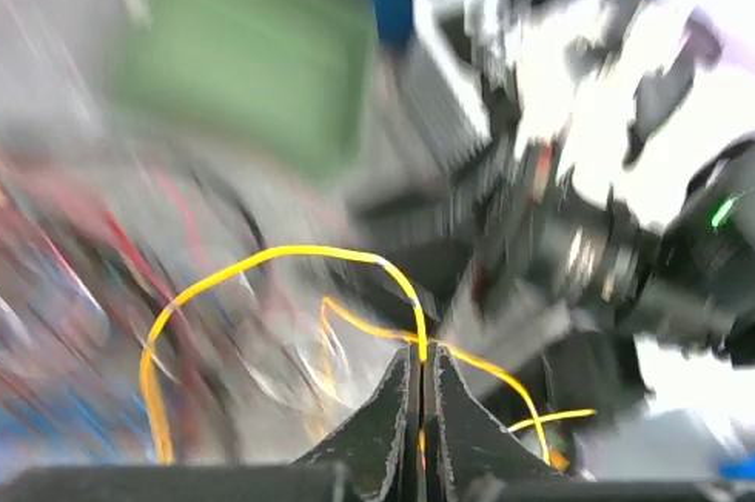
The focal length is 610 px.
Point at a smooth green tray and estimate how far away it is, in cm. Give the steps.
Pixel: (256, 50)
Edge pixels: (150, 4), (368, 91)
Size in pixels = sqrt((368 - 150)^2 + (91 - 4)^2) = 235 px
True size ≈ 20.5 cm
Distance from the camera = focal length * true size / size in pixels = 610 * 20.5 / 235 = 53.2 cm
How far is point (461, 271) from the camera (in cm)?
27.0
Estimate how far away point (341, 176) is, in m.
0.521
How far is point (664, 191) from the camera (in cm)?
63.7
